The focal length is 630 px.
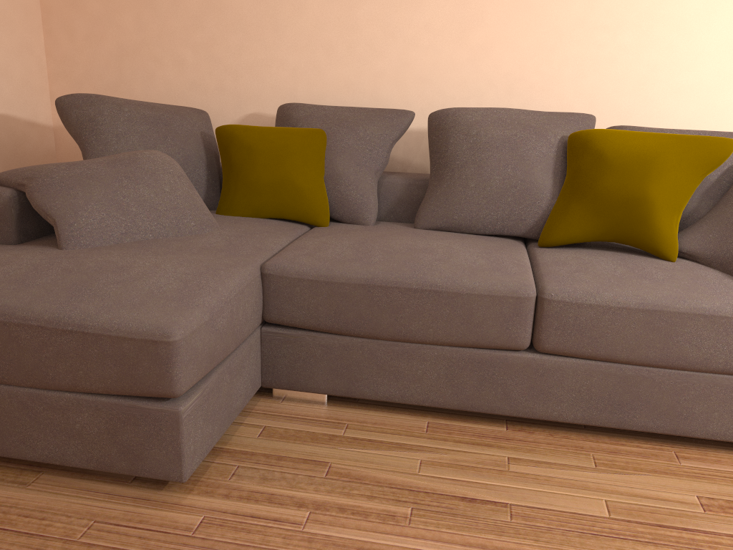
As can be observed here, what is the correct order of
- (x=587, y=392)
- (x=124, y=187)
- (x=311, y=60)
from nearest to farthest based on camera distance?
(x=587, y=392), (x=124, y=187), (x=311, y=60)

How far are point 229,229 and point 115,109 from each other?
874 mm

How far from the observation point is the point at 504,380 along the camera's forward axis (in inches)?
89.4

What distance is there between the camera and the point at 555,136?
2845mm

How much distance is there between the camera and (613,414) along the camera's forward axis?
223 cm

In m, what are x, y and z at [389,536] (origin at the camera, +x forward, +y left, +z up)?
(1.75, -0.06, -0.72)

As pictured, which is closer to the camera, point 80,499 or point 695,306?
point 80,499

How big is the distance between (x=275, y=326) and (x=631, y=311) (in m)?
1.27

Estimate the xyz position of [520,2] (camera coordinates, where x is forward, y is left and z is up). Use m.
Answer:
(3.24, -0.78, 1.39)

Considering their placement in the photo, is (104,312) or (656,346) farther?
(656,346)

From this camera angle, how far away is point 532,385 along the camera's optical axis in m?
2.25

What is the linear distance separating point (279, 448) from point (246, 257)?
71cm

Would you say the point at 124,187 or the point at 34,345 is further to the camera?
the point at 124,187

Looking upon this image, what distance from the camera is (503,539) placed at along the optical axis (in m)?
1.75

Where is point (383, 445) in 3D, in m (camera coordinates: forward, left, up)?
(2.19, -0.06, -0.59)

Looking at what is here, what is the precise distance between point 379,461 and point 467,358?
1.58ft

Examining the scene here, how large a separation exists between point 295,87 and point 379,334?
1.85 meters

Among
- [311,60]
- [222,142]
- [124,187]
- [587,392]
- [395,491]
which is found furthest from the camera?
[311,60]

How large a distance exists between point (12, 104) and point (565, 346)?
127 inches

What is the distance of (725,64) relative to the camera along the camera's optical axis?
3146 millimetres

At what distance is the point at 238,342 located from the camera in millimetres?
2178

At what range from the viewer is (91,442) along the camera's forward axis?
188 cm

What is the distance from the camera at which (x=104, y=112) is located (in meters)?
2.95
